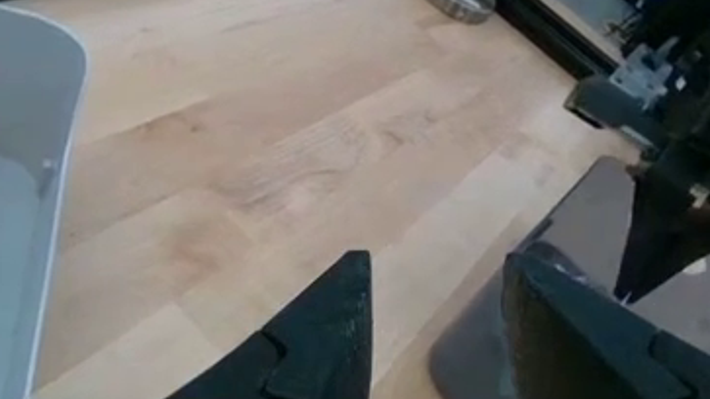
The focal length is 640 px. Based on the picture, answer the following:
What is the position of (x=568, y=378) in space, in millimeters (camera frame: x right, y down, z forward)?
(26, 22, 78)

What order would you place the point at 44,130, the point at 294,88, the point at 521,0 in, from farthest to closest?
the point at 521,0 → the point at 294,88 → the point at 44,130

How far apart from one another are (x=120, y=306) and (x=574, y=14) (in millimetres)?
703

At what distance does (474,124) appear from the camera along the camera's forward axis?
51.8cm

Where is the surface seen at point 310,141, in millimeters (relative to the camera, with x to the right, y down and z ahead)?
(-29, -38, 410)

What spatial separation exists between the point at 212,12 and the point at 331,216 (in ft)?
0.609

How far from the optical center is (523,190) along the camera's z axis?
489mm

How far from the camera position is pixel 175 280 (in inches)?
11.90

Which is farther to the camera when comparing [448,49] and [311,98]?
[448,49]

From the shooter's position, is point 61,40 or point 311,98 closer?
point 61,40

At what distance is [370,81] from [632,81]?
0.356 meters

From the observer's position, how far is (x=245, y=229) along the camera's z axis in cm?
34.1

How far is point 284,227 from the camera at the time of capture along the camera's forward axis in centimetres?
35.4

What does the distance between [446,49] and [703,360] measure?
0.539m

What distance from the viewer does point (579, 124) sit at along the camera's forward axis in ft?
1.998

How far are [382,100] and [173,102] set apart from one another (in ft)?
0.544

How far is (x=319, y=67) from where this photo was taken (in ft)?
1.540

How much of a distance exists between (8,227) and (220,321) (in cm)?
10.0

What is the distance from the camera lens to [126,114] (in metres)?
0.353

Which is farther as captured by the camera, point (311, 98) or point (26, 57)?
point (311, 98)

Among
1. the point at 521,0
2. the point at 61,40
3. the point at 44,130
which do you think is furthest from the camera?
the point at 521,0

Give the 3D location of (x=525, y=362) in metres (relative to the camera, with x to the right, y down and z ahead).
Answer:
(0.025, 0.024, 0.093)

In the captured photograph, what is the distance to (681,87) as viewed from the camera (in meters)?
0.644
